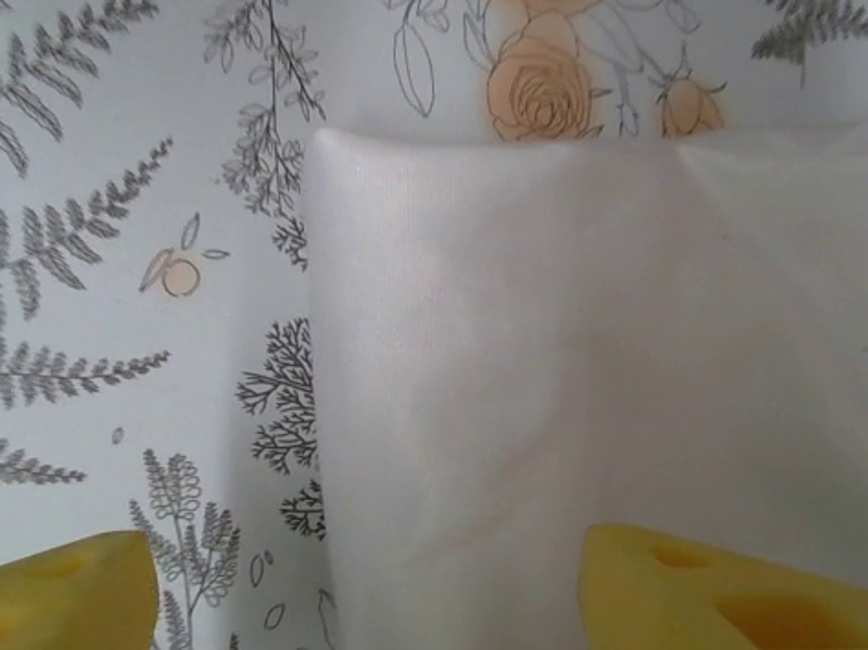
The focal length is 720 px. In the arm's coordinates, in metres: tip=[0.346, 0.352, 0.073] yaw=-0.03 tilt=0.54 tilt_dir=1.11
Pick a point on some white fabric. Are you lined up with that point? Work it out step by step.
White fabric: at (682, 337)
Going straight down, the gripper lands at: (318, 501)
Error right in the picture: about 0.067 m
Error up in the picture: about 0.028 m
Picture right, in the arm's axes = (cos(yaw), sin(yaw)) = (cos(-0.03), sin(-0.03)) = (1.000, -0.030)
Picture up, in the arm's axes = (-sin(yaw), cos(yaw)) = (0.030, 1.000)
Move = error right * picture right + error up * picture up = 0.067 * (1.000, -0.030) + 0.028 * (0.030, 1.000) = (0.068, 0.026) m
Target = tip + move = (0.346, 0.352) + (0.068, 0.026) = (0.414, 0.378) m
Length of the move = sqrt(0.068^2 + 0.026^2) = 0.073 m
Lined up (within 0.02 m)? 0.073 >= 0.02, so no
